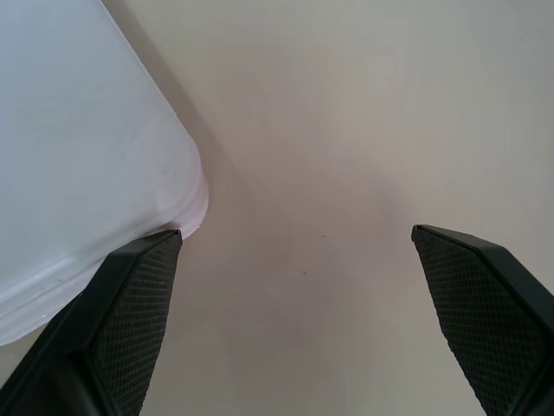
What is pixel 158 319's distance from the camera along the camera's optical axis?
79 mm

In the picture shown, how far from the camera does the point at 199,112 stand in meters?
0.133

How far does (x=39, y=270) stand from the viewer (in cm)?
8.4

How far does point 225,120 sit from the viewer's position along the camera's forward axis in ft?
0.436

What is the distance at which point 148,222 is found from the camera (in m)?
0.090

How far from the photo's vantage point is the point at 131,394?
6.5 centimetres

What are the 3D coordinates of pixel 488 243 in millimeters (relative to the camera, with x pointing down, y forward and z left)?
(8, 75, -48)

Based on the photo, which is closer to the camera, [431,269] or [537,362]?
[537,362]

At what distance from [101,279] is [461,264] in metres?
0.077

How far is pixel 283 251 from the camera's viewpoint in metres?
0.117

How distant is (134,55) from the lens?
121mm

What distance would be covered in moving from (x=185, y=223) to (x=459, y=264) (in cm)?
7.2

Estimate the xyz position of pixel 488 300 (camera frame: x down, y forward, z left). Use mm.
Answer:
(19, 68, -43)

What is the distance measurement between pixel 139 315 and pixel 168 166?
43 mm

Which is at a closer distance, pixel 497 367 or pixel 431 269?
pixel 497 367

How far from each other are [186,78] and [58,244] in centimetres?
8.2

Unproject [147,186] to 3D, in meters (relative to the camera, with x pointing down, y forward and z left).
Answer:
(-0.006, 0.092, 0.034)

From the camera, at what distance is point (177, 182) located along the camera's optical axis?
0.096 meters

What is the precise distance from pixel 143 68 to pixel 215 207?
59mm

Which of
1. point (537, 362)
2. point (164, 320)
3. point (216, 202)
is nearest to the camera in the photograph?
point (537, 362)

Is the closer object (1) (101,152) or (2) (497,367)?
(2) (497,367)

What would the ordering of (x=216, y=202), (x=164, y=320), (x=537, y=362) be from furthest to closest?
(x=216, y=202)
(x=164, y=320)
(x=537, y=362)
